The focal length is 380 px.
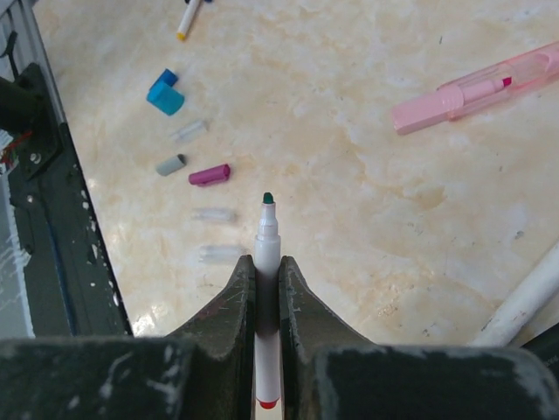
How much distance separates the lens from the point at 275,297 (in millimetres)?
127

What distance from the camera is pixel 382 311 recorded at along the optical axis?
0.834ft

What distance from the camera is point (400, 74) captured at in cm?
29.4

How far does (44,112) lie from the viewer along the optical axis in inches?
19.94

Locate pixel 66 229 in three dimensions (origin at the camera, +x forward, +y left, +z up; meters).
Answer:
(0.431, 0.243, -0.023)

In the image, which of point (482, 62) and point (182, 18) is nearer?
point (482, 62)

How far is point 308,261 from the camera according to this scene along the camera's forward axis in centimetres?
28.8

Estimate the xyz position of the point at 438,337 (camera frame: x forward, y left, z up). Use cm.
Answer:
(23.5, -10.0, -8.0)

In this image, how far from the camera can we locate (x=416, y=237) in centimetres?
25.7

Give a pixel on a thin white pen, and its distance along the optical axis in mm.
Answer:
[265, 243], 126 mm

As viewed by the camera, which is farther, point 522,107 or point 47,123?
point 47,123

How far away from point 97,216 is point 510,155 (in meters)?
0.394

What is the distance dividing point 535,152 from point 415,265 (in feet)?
0.341

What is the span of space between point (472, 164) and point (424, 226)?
52 millimetres

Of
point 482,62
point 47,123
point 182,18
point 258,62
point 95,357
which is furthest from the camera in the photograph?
point 47,123

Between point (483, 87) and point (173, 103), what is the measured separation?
0.939ft

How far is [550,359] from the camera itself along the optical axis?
19.6cm

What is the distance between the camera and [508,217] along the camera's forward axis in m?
0.234
